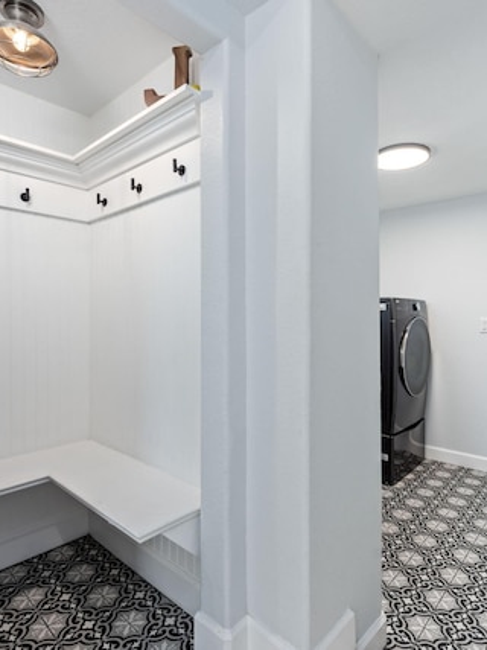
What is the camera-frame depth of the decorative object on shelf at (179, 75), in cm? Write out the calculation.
Edge pixels: (188, 46), (147, 107)
True size parallel to the image plane: about 30.3 cm
Apparent size = sqrt((188 - 147)^2 + (107 - 46)^2) = 73 px
Focal length: about 410 px
Depth = focal length * true size / apparent size = 410 * 30.3 / 73 = 170.2 cm
